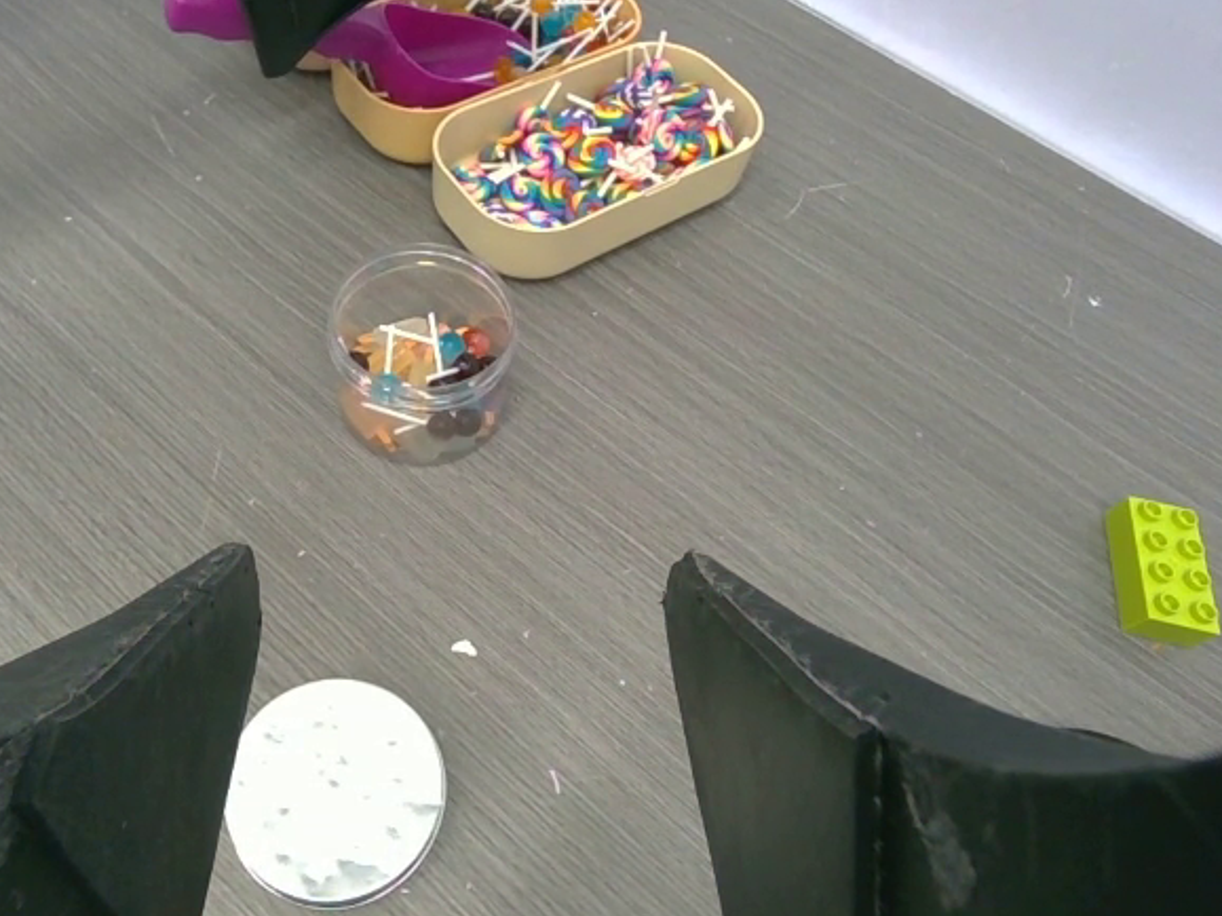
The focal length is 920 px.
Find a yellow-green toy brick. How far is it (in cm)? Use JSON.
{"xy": [1151, 530], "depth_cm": 41.6}
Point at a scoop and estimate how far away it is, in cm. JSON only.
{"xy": [431, 51], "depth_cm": 51.6}
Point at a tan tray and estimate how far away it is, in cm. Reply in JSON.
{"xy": [530, 252], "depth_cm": 46.6}
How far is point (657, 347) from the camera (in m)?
0.476
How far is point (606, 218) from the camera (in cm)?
46.9
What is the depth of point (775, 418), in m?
0.459
